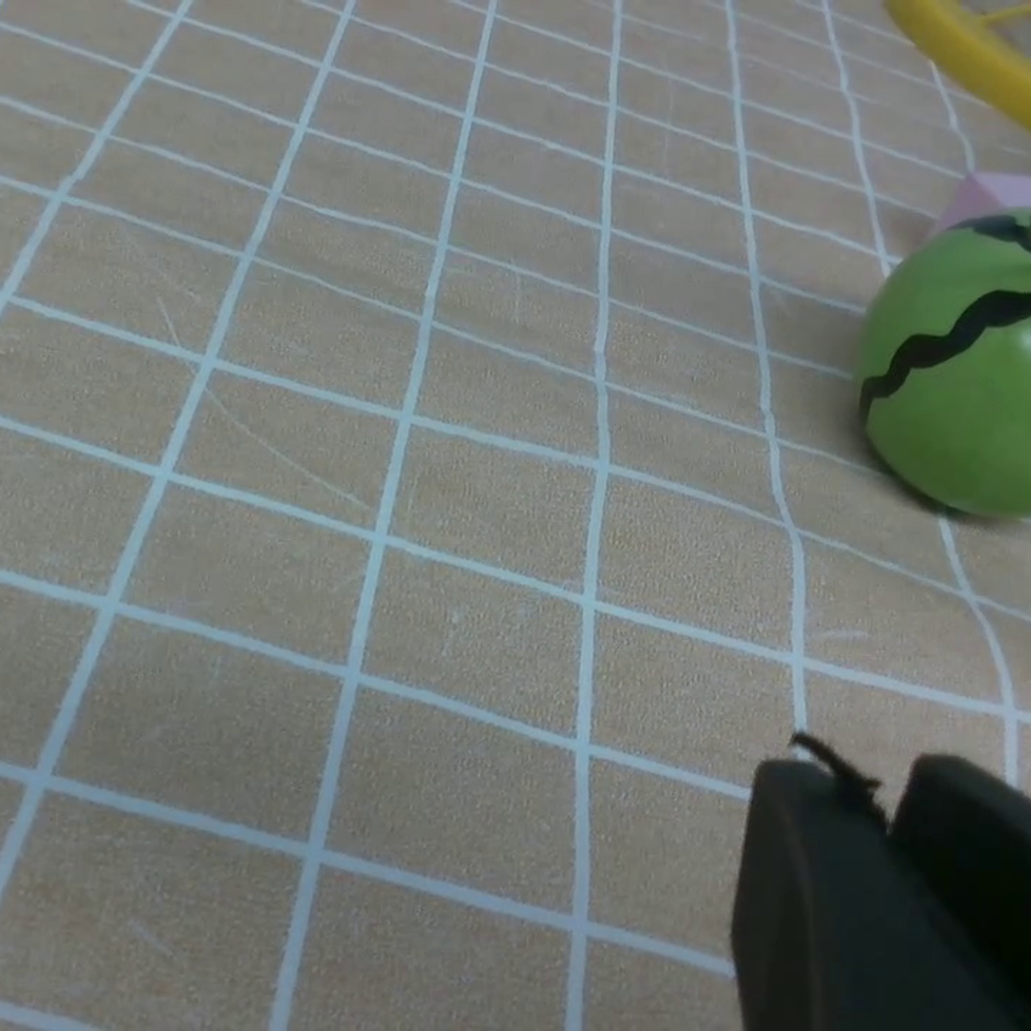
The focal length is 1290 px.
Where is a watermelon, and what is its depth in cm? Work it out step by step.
Position in the image: (1024, 367)
Opposite edges: (1025, 211), (1025, 516)
Span in the image = 516 - 211 = 305 px
Actual span ~ 7.3 cm
Depth = focal length * actual span / span in the image = 1290 * 7.3 / 305 = 30.9 cm
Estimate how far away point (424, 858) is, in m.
0.224
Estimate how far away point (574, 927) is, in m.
0.223
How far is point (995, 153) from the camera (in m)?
0.510
